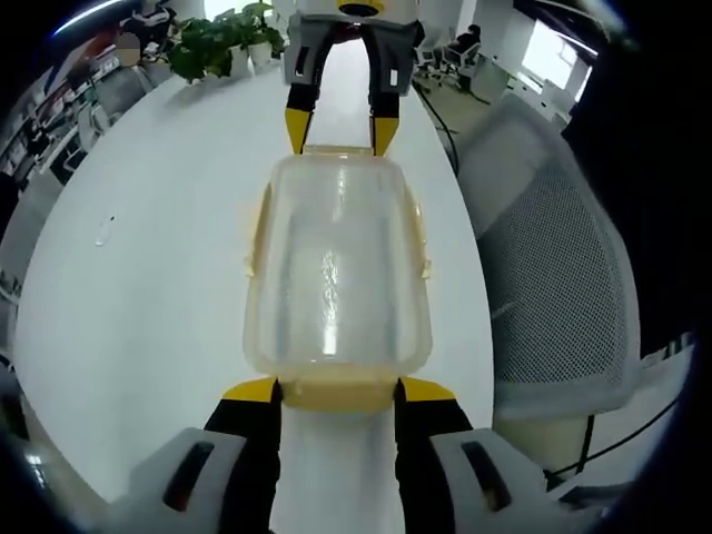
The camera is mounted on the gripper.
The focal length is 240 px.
**Question:** Which has more distance from the camera: the spot at (522, 367) or the spot at (169, 405)? Reply in plain English.
**Answer:** The spot at (522, 367) is deeper.

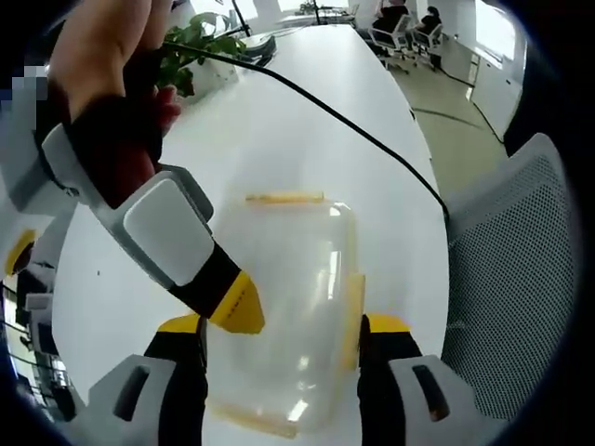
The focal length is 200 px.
**Question:** Which has more distance from the camera: the spot at (237, 186) or the spot at (287, 118)? Reply in plain English.
**Answer:** The spot at (287, 118) is deeper.

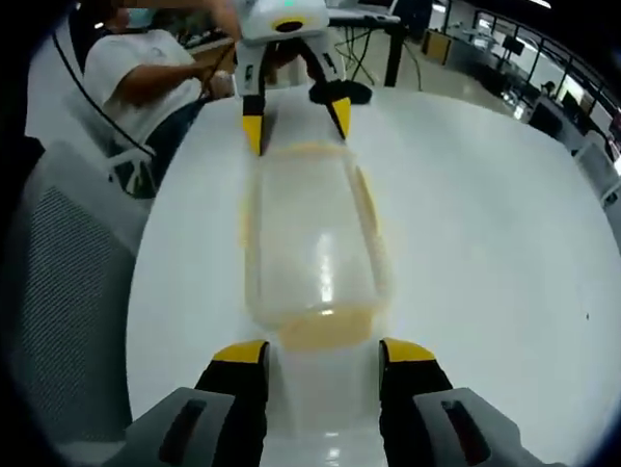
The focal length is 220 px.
**Question:** Which has more distance from the camera: the spot at (194, 114) or the spot at (157, 377)? Reply in plain English.
**Answer:** The spot at (194, 114) is deeper.

